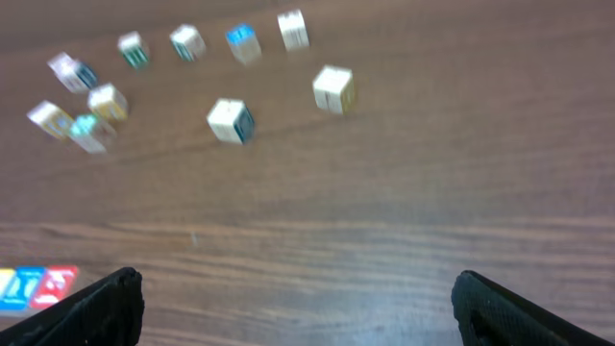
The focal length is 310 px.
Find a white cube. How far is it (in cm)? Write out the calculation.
Pixel: (229, 118)
Edge pixels: (208, 121), (253, 121)
Apparent span = 253 - 208 = 45 px
True span: about 4.5 cm
Depth = focal length * true span / apparent span = 310 * 4.5 / 45 = 31.0 cm
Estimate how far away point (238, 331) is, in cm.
21.5
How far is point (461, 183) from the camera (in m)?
0.243
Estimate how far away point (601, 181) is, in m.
0.220
